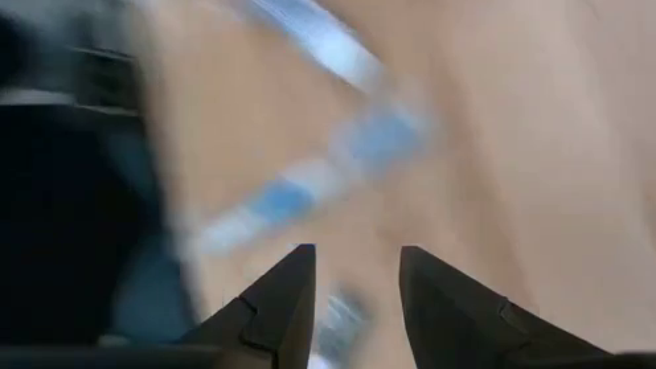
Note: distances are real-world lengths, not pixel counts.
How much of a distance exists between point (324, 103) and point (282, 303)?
0.14 meters

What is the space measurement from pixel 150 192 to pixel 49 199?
62 millimetres

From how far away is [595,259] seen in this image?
0.14 metres

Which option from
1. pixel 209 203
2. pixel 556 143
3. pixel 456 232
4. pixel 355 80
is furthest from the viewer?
pixel 209 203

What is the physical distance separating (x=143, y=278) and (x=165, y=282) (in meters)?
0.01

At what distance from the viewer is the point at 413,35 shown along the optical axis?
0.17m

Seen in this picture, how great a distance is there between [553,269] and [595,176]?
0.109ft

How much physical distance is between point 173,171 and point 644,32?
0.25 metres

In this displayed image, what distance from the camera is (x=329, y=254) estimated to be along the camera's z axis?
0.670 ft

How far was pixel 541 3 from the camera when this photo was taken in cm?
14.5

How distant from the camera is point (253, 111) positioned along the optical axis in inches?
9.26

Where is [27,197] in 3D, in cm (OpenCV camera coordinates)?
(-19.4, 0.8, 27.3)

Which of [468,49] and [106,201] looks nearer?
[468,49]

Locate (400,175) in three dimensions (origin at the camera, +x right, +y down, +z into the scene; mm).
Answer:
(30, -4, 180)

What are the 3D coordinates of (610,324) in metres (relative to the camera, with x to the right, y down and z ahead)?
(0.089, 0.044, 0.134)

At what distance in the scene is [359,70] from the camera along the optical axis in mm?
190

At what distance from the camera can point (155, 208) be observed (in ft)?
0.98

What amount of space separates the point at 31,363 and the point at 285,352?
0.04 metres

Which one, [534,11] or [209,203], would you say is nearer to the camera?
[534,11]

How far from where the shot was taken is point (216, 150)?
256 mm

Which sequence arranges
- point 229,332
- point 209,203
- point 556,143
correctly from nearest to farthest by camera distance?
point 229,332, point 556,143, point 209,203

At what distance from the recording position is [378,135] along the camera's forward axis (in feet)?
0.61
